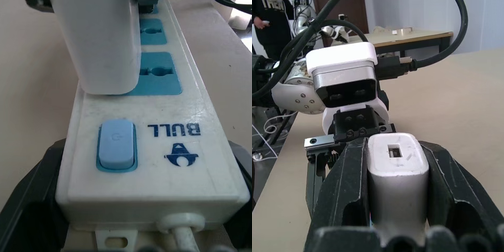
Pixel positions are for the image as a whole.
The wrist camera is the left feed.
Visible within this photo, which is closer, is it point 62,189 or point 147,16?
point 62,189

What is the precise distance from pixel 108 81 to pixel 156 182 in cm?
4.0

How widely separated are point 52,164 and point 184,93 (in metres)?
0.058

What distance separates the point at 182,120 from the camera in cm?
7.6

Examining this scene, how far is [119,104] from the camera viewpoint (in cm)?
8.1

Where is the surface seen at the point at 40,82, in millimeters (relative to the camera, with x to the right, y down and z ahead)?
(-59, -30, 140)

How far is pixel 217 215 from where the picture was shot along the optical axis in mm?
65

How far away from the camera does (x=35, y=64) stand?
0.154m

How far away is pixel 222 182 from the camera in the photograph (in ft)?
0.200

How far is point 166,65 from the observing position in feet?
0.318

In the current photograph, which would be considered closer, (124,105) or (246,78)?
(124,105)

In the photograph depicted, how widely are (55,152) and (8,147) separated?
0.145 feet

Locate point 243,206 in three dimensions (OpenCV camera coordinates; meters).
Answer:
(0.036, 0.025, 0.063)

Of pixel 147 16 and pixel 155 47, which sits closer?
pixel 155 47

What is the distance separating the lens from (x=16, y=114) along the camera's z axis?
121 millimetres

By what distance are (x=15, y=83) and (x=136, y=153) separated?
0.114 m

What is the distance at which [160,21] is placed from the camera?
0.427 ft
